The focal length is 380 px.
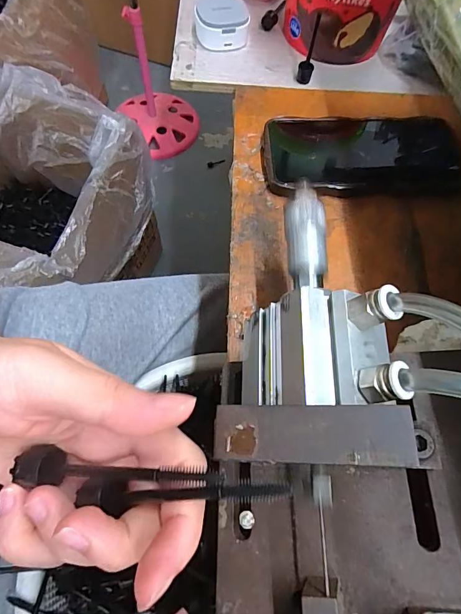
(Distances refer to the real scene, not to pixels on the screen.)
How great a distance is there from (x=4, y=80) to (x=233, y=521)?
0.786 meters

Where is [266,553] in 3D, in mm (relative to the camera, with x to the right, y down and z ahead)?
(17, 116, 192)

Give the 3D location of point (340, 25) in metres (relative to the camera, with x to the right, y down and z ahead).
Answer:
(0.104, -0.267, 0.331)

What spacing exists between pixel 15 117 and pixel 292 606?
785 mm

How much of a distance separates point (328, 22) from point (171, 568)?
42.0 cm

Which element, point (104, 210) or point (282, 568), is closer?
point (282, 568)

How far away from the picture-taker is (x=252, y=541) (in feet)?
0.641

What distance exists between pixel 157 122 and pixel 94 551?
1.304m

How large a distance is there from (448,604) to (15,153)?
896 millimetres

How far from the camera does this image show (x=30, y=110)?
2.090 feet

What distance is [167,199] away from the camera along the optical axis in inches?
45.43

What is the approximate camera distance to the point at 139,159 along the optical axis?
0.648m

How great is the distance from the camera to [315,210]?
0.208 m

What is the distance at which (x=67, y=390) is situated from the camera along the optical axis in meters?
0.129

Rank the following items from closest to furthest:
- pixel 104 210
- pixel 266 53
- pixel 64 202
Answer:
pixel 266 53, pixel 104 210, pixel 64 202

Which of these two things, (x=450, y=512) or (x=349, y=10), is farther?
(x=349, y=10)

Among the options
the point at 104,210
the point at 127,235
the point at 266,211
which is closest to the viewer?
the point at 266,211

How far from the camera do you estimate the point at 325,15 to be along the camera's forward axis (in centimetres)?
32.4

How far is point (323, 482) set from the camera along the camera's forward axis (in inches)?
6.46

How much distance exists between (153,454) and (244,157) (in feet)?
0.831

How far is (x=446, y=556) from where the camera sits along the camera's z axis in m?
0.173

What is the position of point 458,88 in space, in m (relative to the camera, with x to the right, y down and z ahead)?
(0.117, -0.113, 0.182)

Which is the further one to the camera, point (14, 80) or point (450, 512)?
point (14, 80)
